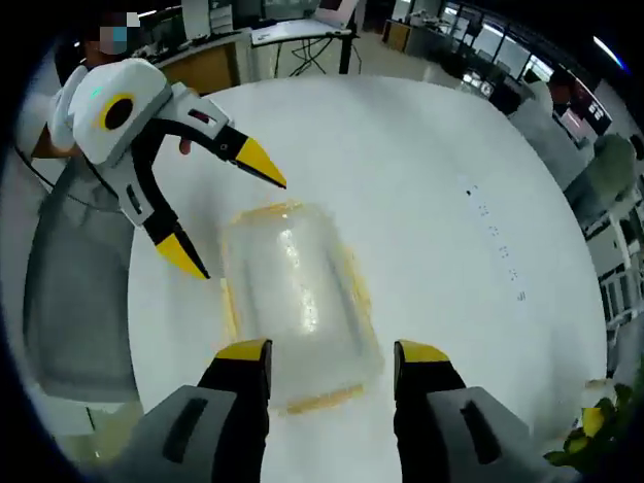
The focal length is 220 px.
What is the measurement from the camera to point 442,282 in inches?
9.94

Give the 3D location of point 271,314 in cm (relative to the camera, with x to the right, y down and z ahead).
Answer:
(-5.7, 8.2, 23.0)

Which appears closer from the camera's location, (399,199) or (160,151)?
(399,199)

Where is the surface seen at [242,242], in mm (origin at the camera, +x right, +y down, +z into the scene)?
(-102, 1, 268)

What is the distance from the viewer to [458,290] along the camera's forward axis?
0.248m

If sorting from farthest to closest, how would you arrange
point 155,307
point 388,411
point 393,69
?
point 393,69 > point 155,307 > point 388,411

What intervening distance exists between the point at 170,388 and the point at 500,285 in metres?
0.488

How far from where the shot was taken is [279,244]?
268 mm

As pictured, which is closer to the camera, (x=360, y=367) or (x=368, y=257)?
(x=360, y=367)

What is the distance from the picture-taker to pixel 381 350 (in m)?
0.216

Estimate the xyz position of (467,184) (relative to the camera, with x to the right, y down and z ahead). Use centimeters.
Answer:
(27.2, -10.9, 33.5)

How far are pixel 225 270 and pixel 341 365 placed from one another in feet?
0.579

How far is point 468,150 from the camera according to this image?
387 millimetres

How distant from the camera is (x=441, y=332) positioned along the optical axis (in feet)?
0.735

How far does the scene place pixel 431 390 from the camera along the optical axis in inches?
2.30

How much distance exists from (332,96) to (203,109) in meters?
0.415

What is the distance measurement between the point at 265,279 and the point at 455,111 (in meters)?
0.679

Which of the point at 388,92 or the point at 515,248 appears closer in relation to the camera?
the point at 515,248

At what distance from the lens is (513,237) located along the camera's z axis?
292 mm

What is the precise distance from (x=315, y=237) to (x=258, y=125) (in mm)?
279

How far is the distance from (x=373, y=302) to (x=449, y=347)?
12.0 cm

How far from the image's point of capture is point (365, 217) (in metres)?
0.290

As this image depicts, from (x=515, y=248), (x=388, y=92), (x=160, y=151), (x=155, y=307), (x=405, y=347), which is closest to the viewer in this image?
(x=405, y=347)
